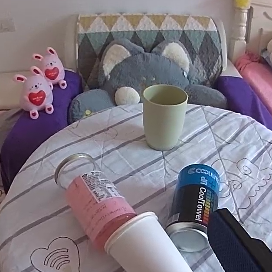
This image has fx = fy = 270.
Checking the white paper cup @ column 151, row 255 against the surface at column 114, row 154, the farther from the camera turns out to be the surface at column 114, row 154.
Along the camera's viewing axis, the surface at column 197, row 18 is 118.0 cm out.
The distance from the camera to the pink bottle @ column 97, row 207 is 30.8 cm.
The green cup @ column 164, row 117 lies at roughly 44.9 cm from the camera.
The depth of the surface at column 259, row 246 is 8.2 cm.
